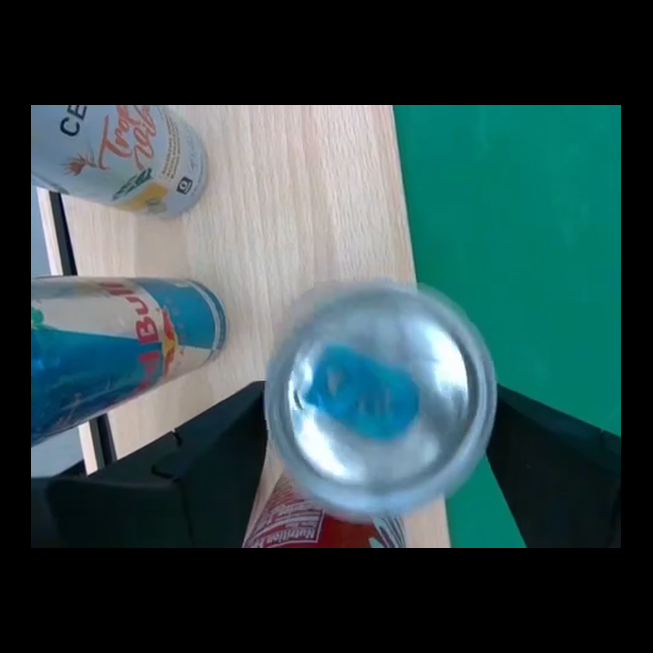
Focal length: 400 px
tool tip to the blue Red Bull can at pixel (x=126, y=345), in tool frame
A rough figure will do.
9 centimetres left, 0 centimetres up, 4 centimetres forward
